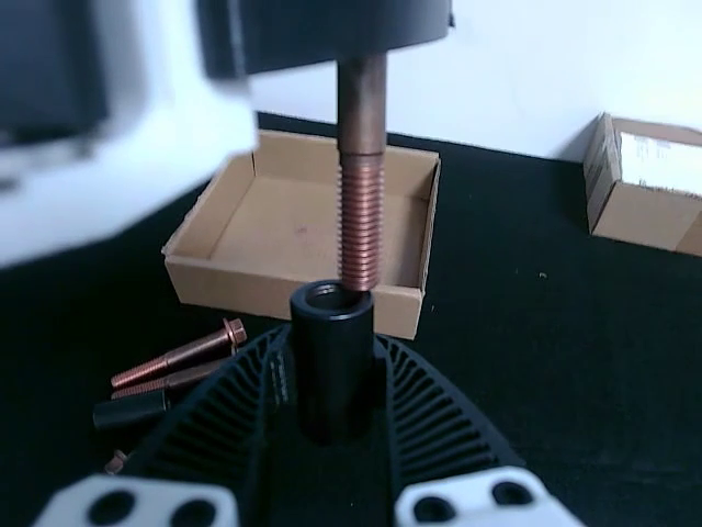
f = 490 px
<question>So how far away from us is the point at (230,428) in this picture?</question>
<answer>About 9.1 centimetres.</answer>
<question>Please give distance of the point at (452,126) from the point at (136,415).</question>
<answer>Just about 36.2 centimetres.</answer>
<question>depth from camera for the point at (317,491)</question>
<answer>I'd estimate 23.8 centimetres.</answer>
